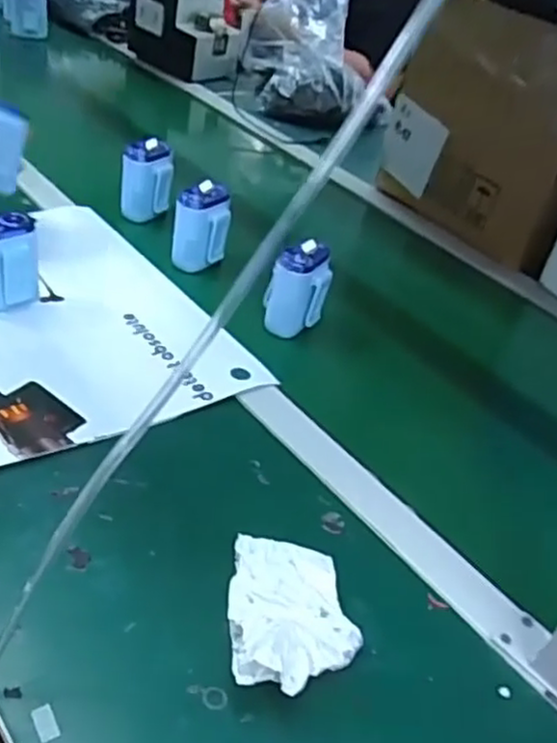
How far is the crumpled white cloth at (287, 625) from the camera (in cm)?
45.1
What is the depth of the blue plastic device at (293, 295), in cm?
70.9
